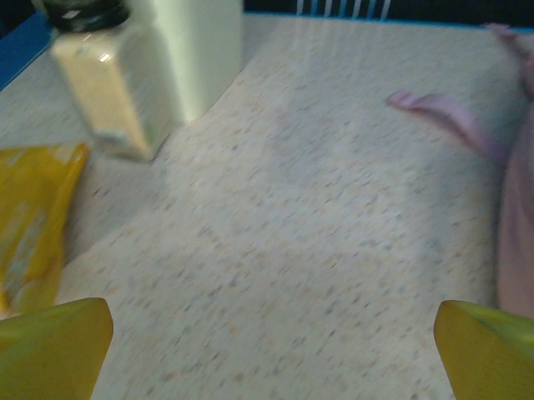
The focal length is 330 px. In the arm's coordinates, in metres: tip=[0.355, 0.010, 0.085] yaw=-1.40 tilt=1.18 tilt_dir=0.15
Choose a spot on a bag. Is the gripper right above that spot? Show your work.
Bag: at (516, 218)
Spot straight below the gripper: (265, 377)
Error right in the image ≈ 0.152 m
Error up in the image ≈ 0.084 m
Image right, in the arm's axes = (cos(yaw), sin(yaw)) = (cos(-1.40), sin(-1.40)) = (0.170, -0.985)
Image up, in the arm's axes = (-sin(yaw), cos(yaw)) = (0.985, 0.170)
Move = error right × image right + error up × image up = 0.152 × (0.170, -0.985) + 0.084 × (0.985, 0.170) = (0.109, -0.135) m
New position = tip + move = (0.355, 0.010) + (0.109, -0.135) = (0.464, -0.125) m
Distance to move = √(0.109² + (-0.135)²) = 0.174 m
Lined up (within 0.02 m)? 0.174 ≥ 0.02, so no
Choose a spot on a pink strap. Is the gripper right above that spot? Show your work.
Pink strap: at (477, 137)
Spot straight below the gripper: (265, 377)
Error right in the image ≈ 0.166 m
Error up in the image ≈ 0.168 m
Image right, in the arm's axes = (cos(yaw), sin(yaw)) = (cos(-1.40), sin(-1.40)) = (0.170, -0.985)
Image up, in the arm's axes = (-sin(yaw), cos(yaw)) = (0.985, 0.170)
Move = error right × image right + error up × image up = 0.166 × (0.170, -0.985) + 0.168 × (0.985, 0.170) = (0.194, -0.135) m
New position = tip + move = (0.355, 0.010) + (0.194, -0.135) = (0.549, -0.125) m
Distance to move = √(0.194² + (-0.135)²) = 0.236 m
Lined up (within 0.02 m)? 0.236 ≥ 0.02, so no
